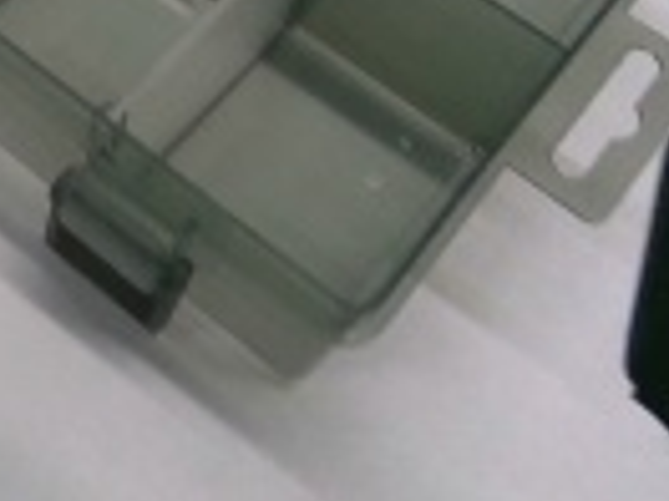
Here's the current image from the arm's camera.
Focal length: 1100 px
Of point (93, 220) and point (372, 129), which lies nearer to the camera?
a: point (372, 129)
b: point (93, 220)
b
How far from point (468, 98) is point (565, 129)?
a: 39 mm
b: 84 mm
c: 27 mm
d: 58 mm
c
In this picture, how far from the camera is point (32, 159)?
a: 196 mm
b: 110 mm
a
Is point (129, 361) out past 400 mm from the camera?
a: Yes
b: No
b
How much distance lies between point (630, 463) and point (93, 220), point to point?
a: 215 mm
b: 105 mm
c: 73 mm
d: 150 mm
b
